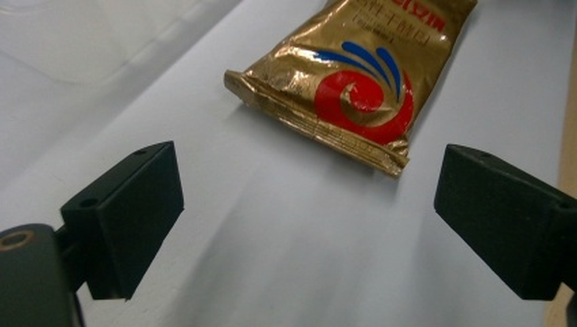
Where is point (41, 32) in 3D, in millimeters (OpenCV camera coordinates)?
(-109, -58, 129)

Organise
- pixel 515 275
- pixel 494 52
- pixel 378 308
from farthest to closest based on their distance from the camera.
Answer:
pixel 494 52 → pixel 378 308 → pixel 515 275

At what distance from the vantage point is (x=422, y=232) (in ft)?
0.447

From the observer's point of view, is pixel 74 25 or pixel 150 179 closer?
pixel 150 179

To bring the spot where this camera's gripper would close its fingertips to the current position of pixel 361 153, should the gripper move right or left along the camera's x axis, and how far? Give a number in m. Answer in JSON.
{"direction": "right", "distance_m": 0.024}

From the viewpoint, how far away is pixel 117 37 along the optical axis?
16.1cm

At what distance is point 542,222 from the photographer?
2.53 inches

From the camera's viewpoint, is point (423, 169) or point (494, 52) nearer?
point (423, 169)

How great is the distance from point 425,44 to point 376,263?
12.1cm

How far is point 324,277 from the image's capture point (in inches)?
4.87

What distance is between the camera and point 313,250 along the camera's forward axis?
0.423ft

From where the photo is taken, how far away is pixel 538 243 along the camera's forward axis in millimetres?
66

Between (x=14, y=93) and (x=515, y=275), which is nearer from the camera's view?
(x=515, y=275)

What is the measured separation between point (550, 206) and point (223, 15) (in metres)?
0.207

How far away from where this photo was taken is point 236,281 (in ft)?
0.396

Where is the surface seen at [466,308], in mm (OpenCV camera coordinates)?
(73, 60, 121)

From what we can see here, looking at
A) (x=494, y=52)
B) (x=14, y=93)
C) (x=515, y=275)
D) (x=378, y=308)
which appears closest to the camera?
(x=515, y=275)

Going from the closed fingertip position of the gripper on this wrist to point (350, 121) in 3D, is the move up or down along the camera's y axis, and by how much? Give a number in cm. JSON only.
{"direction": "up", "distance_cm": 2.2}

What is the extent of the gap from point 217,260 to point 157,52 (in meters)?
0.135

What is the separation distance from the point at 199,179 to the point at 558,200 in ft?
0.423

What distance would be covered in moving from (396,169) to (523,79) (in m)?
0.130

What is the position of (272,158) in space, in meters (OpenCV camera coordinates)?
(-0.008, -0.003, 0.151)

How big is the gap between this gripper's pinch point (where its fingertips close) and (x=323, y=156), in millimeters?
43

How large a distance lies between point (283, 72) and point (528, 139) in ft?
0.476

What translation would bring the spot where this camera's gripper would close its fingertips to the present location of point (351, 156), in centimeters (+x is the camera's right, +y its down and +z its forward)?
(2.0, -0.6, 2.9)

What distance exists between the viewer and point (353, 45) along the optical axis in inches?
6.02

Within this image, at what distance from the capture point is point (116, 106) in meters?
0.161
